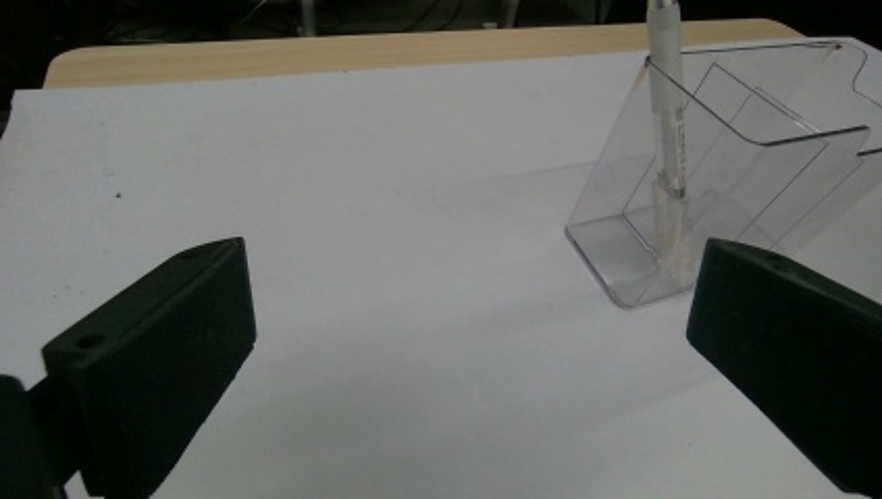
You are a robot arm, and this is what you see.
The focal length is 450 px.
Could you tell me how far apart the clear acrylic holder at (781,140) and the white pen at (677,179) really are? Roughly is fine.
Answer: 0.04 m
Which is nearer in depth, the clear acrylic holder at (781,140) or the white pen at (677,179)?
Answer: The clear acrylic holder is in front.
